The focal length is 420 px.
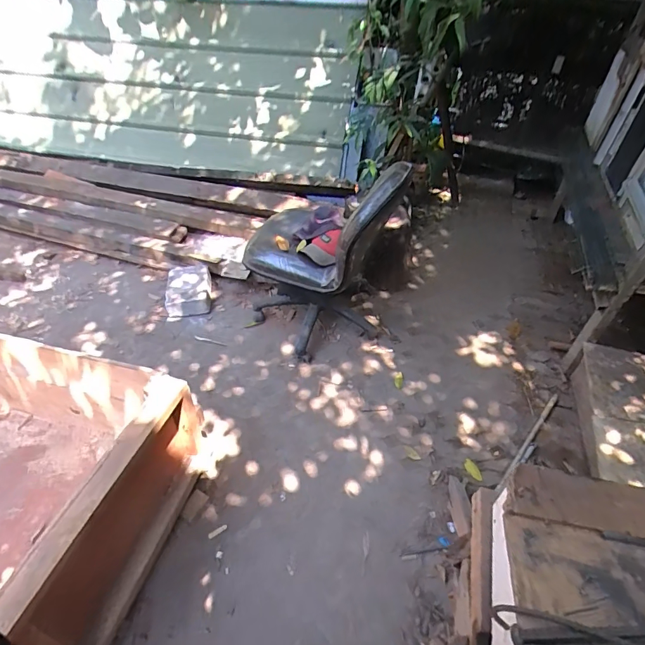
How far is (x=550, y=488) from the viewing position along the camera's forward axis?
630mm

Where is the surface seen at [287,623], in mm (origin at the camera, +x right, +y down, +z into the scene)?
(-94, 818, 1147)

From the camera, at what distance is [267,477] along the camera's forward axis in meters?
1.449

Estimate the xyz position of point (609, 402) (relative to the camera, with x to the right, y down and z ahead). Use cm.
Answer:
(97.1, 27.1, 142.6)

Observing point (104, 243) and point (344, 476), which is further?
point (104, 243)

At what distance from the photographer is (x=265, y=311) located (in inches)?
78.14

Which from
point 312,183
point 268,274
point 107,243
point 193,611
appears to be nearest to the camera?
point 193,611

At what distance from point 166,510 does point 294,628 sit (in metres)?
0.487

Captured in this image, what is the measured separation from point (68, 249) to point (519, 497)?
2.454 m

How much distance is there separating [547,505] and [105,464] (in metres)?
0.888

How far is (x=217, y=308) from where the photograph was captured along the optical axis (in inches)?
79.46

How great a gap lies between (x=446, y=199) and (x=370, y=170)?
74.8 centimetres

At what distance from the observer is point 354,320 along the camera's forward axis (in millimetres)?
1999

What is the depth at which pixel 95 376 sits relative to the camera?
1246mm

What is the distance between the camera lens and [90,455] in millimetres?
1404

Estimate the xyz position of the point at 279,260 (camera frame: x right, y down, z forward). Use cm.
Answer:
(-16.5, -24.1, 162.9)

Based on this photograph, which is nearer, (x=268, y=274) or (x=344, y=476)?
(x=344, y=476)

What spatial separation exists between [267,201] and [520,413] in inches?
68.22

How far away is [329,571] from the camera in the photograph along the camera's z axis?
124.1 centimetres

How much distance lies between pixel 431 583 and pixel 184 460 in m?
0.819

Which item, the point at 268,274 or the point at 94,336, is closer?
the point at 268,274

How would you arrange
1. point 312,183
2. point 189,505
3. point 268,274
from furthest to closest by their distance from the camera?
point 312,183 → point 268,274 → point 189,505

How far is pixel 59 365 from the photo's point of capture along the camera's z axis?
126.6 cm
